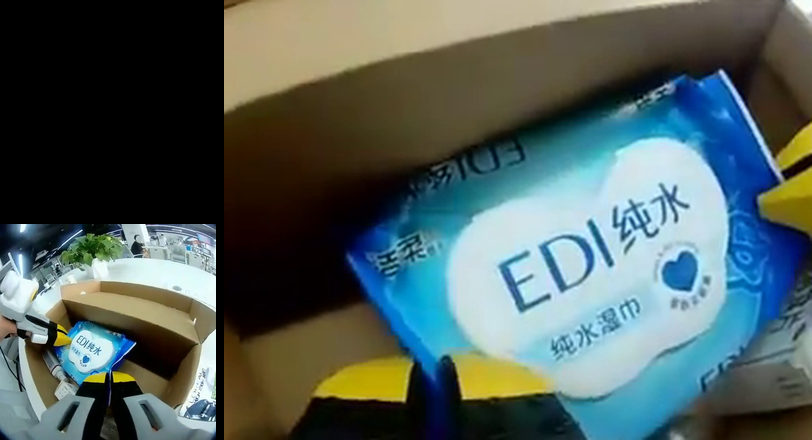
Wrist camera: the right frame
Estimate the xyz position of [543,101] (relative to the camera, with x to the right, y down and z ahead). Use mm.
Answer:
(9, -37, 127)

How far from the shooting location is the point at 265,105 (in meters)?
0.069

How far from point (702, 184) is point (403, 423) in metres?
0.131

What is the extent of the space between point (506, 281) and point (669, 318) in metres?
0.060

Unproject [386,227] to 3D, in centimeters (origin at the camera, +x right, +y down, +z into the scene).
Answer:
(-4.0, 0.3, 12.1)

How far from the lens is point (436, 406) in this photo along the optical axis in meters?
0.104

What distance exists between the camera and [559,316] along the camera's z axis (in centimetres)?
12.4

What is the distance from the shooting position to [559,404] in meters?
0.085

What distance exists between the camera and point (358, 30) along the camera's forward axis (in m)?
0.095

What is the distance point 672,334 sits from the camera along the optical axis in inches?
5.22

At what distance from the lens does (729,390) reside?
14.1 cm

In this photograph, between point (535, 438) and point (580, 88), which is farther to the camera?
point (580, 88)

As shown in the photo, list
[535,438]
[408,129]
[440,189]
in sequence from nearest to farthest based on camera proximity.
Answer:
[535,438] < [408,129] < [440,189]

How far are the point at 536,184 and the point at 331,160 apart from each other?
0.065 metres

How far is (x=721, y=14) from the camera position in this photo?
143 millimetres

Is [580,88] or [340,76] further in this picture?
[580,88]

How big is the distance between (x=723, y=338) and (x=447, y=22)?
0.467 ft

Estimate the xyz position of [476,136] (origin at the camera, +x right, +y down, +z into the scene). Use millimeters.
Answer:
(-12, -26, 124)

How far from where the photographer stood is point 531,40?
3.87 inches

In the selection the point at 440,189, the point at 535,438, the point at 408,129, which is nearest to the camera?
the point at 535,438

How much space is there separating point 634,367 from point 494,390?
0.057 m

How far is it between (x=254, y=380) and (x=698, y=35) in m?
0.212
